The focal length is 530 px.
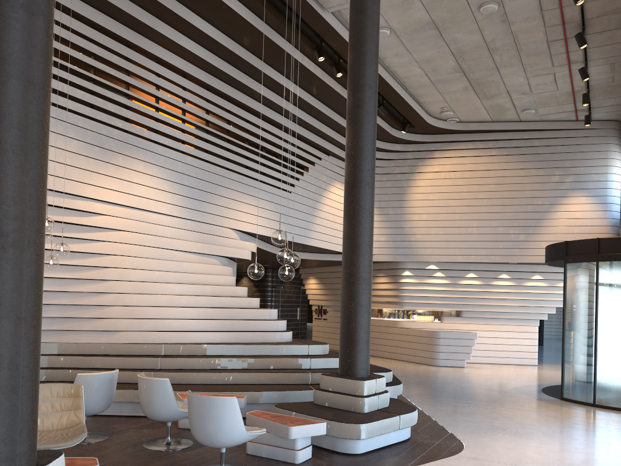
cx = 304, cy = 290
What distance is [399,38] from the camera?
918cm

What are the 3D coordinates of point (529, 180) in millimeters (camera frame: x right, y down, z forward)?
(5597, -2739, 13274)

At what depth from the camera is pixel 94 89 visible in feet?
23.6

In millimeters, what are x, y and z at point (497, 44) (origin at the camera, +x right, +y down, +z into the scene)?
(3356, -4274, 9284)

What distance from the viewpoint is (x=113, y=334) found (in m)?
7.62

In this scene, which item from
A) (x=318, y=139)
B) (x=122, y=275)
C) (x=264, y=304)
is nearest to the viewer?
(x=122, y=275)

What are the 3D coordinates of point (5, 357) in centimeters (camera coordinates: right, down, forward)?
(-142, 32, 255)

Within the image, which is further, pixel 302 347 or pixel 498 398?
pixel 498 398

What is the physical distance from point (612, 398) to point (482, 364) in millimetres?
6033

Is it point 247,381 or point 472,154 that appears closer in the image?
point 247,381

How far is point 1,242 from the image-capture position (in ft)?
8.32

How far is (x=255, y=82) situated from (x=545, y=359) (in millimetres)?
12278

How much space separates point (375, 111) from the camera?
6.48m

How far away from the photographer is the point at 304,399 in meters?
7.36

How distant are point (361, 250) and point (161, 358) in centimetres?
330

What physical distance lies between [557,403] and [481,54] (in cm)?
629

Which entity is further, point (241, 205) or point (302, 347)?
point (241, 205)

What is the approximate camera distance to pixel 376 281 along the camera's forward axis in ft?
50.4

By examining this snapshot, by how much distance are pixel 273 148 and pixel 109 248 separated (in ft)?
15.6

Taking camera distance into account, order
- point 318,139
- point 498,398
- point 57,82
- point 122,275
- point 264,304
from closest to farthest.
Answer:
point 57,82, point 122,275, point 498,398, point 318,139, point 264,304

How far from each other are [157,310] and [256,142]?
4.38 meters

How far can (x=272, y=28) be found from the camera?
8.60 m

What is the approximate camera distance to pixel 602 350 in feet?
28.6
